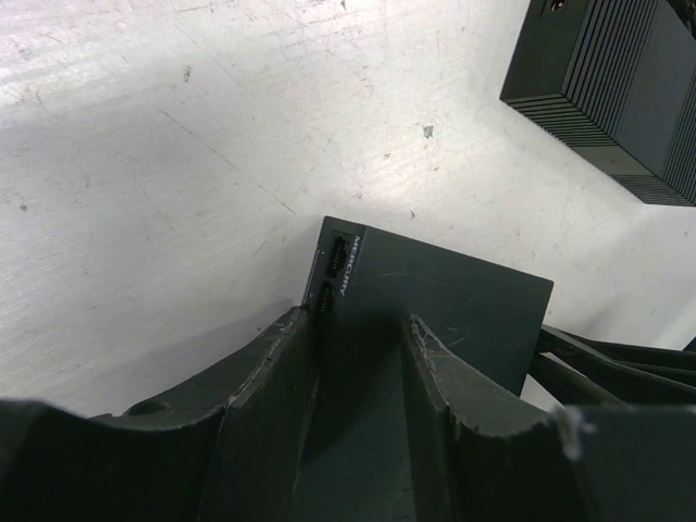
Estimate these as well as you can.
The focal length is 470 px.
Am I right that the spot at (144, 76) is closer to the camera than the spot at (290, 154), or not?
yes
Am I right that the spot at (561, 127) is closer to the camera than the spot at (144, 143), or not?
no
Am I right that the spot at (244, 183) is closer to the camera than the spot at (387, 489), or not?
yes
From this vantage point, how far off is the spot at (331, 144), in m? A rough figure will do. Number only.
0.15
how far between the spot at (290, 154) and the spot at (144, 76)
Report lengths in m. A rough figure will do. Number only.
0.04
